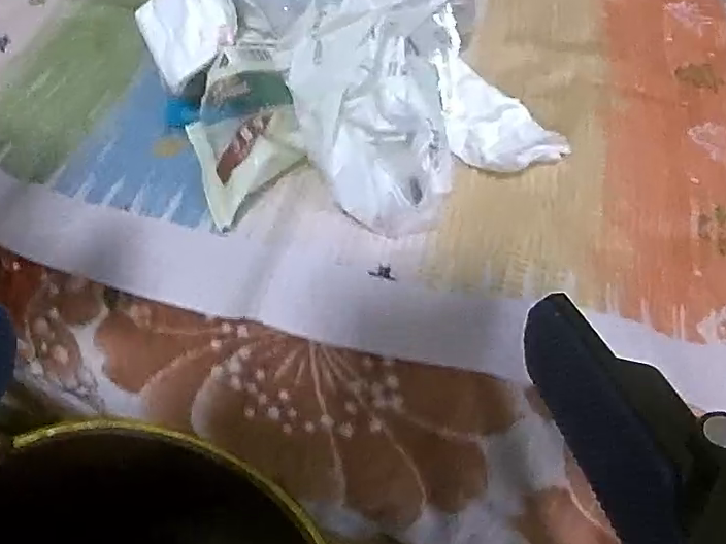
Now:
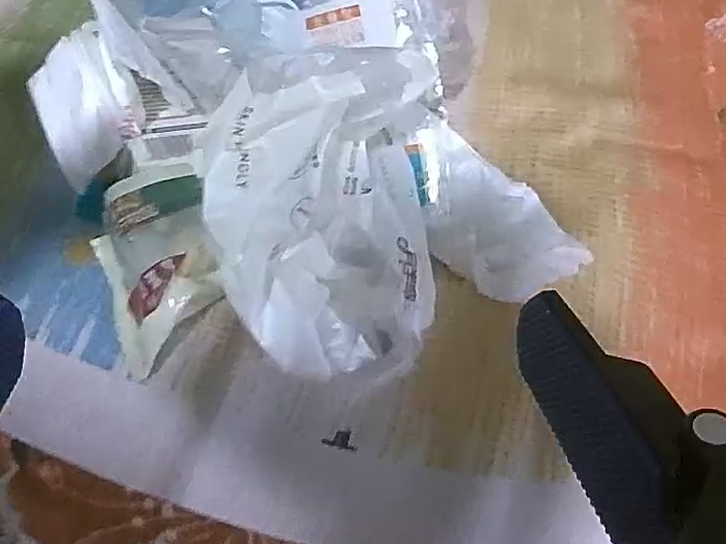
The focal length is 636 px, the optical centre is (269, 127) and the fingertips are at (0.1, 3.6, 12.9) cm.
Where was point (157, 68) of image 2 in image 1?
out of view
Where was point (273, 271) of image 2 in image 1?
[341, 117]
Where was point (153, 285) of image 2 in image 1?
[242, 144]
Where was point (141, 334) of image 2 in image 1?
[227, 189]
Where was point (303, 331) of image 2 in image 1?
[360, 169]
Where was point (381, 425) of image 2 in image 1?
[413, 262]
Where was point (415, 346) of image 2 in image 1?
[439, 205]
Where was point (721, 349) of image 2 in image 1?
[681, 230]
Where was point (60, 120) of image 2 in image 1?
[164, 38]
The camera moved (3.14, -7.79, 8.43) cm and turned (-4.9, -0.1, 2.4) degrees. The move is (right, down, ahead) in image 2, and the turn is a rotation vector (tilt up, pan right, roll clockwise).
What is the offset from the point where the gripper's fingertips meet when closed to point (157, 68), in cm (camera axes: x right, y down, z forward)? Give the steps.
In image 1: out of view, so can't triangulate
Depth by eye ≈ 27.1 cm
Right of the camera = (x - centre x) * depth / focal length = (157 - 269) * 27.1 / 636 = -4.8 cm
Down from the camera = (y - centre y) * depth / focal length = (68 - 127) * 27.1 / 636 = -2.5 cm
Offset = (right, down, depth) - fingertips = (-4.8, -2.5, 27.1) - (0.1, 3.6, 12.9) = (-4.9, -6.1, 14.2) cm
Would closing now pinch that exact spot? no
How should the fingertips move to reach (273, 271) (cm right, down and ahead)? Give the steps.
In image 1: (341, 117)
Lens distortion: small
With the camera's turn undone = (341, 117) rotated by (4.9, 0.1, -2.4) degrees = (341, 59)
Disparity in y = 59 - 271 = -212 px
Pixels from centre = 59 - 127 = -68 px
Depth = (focal length * move down - pixels from centre * move ahead) / disparity = (636 * (-7.79) - (-68) * 8.43) / (-212) = (-4954.44 - (-573.24)) / (-212) = -4381.2 / (-212) = 20.7 cm
Right of the camera = (x - centre x) * depth / focal length = (273 - 269) * 20.7 / 636 = 0.1 cm
Down from the camera = (y - centre y) * depth / focal length = (271 - 127) * 20.7 / 636 = 4.7 cm
Offset = (right, down, depth) - fingertips = (0.1, 4.7, 20.7) - (0.1, 3.6, 12.9) = (0.0, 1.1, 7.8) cm
Would closing now pinch that exact spot? no
